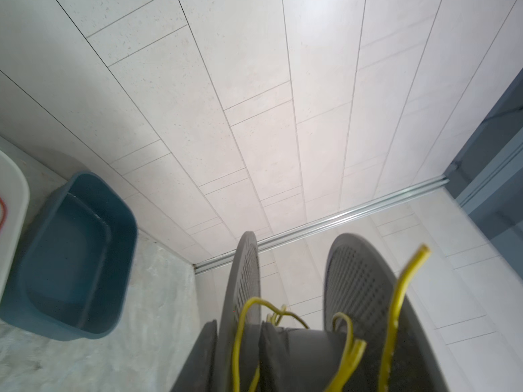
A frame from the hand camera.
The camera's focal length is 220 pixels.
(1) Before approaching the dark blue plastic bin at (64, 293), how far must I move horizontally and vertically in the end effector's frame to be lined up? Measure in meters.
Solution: 0.263 m left and 0.185 m down.
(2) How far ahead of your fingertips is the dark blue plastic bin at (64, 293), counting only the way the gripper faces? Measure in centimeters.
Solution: 19.7 cm.
